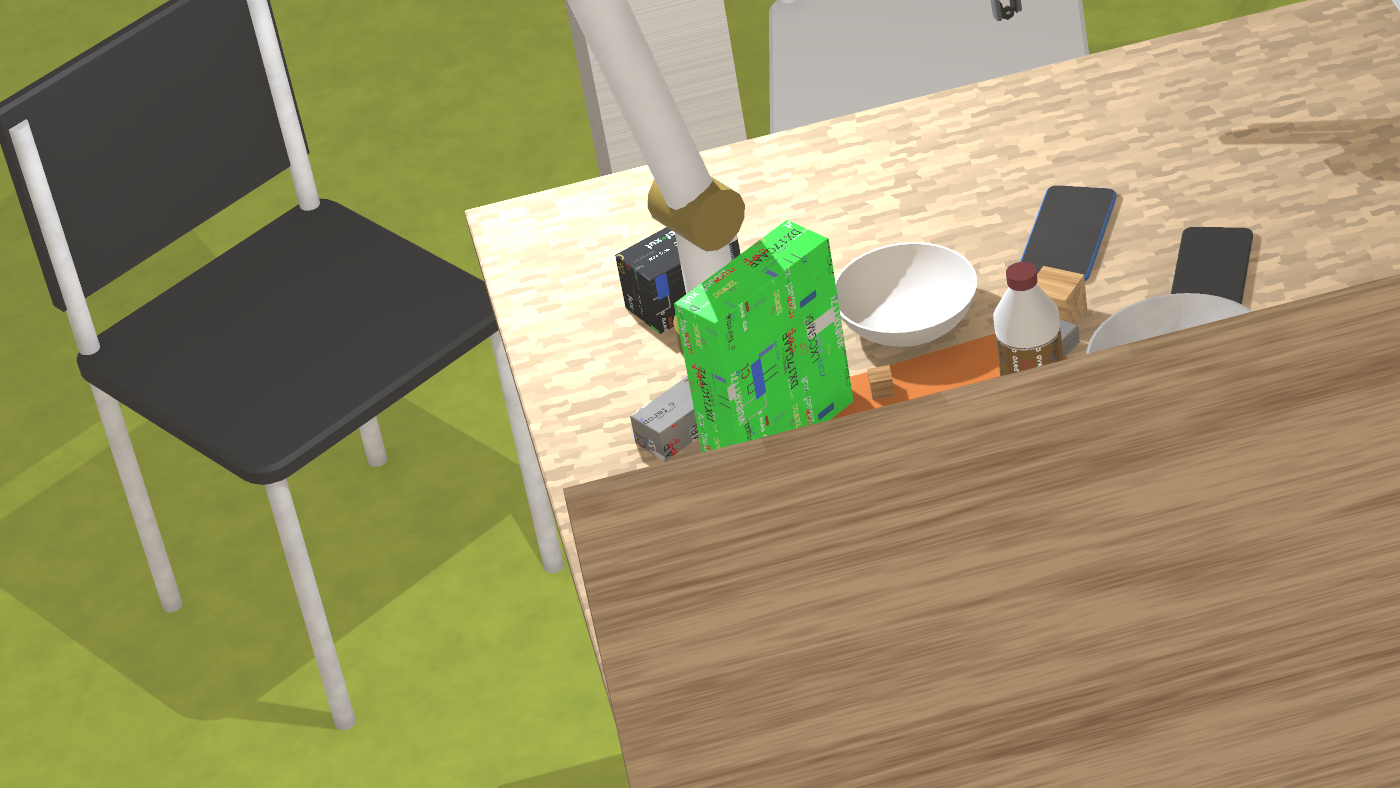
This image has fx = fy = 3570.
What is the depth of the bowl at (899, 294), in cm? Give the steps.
Physical span: about 14.4 cm
Edges: (839, 304), (976, 283)
Apparent span = sqrt((976 - 839)^2 + (304 - 283)^2) = 139 px
Distance = focal length * physical span / apparent span = 3570 * 14.4 / 139 = 369.8 cm
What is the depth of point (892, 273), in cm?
377.2
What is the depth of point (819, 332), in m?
3.57
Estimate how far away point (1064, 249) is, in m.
3.78
